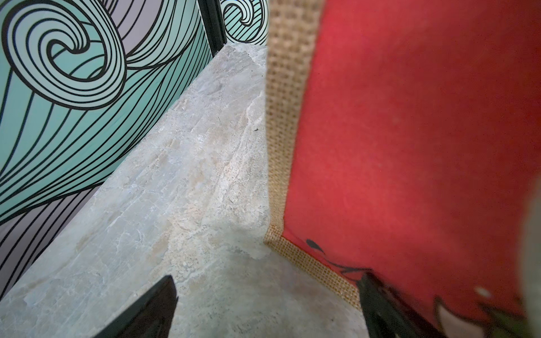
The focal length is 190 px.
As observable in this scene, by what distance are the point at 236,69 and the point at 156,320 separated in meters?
0.335

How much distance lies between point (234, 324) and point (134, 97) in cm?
30.7

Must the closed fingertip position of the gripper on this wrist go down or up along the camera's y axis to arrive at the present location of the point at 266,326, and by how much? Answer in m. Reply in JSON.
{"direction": "down", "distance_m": 0.050}

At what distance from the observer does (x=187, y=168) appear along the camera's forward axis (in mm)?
216

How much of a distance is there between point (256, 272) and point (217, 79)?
28.2cm

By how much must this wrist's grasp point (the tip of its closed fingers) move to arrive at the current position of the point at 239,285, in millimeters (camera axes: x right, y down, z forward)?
(-22, 32, 53)

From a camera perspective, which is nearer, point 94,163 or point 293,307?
point 293,307

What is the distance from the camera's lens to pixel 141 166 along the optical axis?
0.732 feet

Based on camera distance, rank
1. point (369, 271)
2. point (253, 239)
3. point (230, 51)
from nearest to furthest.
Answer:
point (369, 271)
point (253, 239)
point (230, 51)

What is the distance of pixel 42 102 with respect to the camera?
0.194 meters

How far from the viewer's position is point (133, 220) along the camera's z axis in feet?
0.608

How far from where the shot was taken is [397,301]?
72 millimetres

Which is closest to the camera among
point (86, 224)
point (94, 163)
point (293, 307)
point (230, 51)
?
point (293, 307)

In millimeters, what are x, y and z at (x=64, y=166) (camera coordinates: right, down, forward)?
(-234, -7, 218)

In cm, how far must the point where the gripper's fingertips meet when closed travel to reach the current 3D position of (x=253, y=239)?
7.3

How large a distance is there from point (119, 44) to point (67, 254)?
0.242 m

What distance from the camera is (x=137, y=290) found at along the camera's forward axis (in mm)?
151

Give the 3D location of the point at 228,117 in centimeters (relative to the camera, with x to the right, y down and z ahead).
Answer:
(-5.3, -7.1, 25.9)

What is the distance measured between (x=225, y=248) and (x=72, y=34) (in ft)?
0.892

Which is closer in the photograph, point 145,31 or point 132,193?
point 132,193

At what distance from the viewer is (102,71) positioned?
0.238m

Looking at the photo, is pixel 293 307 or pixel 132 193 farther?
pixel 132 193

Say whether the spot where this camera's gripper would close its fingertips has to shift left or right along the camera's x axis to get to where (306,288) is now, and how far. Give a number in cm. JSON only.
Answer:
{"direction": "right", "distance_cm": 2.9}

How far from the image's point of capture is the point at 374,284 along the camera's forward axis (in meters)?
0.082

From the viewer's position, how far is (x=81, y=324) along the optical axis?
14.2cm

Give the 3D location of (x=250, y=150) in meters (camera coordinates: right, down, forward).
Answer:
(-0.020, -0.024, 0.223)

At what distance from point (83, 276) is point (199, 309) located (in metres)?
0.108
